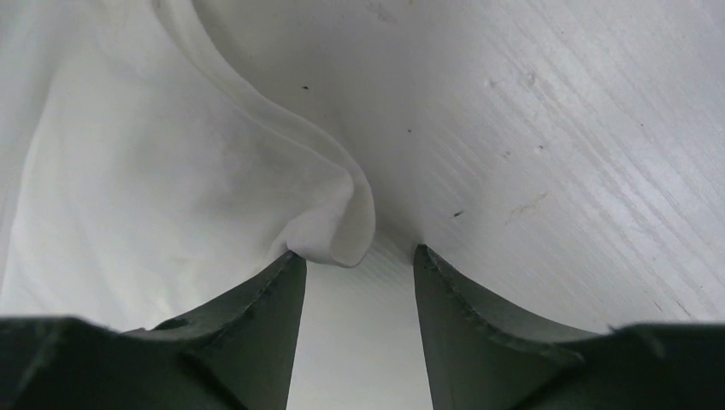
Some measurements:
**Is the spot at pixel (313, 58) out past 15 centimetres from the camera? Answer in JSON.**
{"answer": false}

**Is the spot at pixel (707, 296) more in the foreground than the spot at pixel (246, 92)? Answer in JSON.**
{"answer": false}

**Find the distance between the spot at pixel (337, 40) and the camera. I need it in cm. Answer in JSON.**
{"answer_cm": 11.0}

**the depth at the spot at pixel (450, 84)? I need it in cm. Answer in JSON.**
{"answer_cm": 11.4}

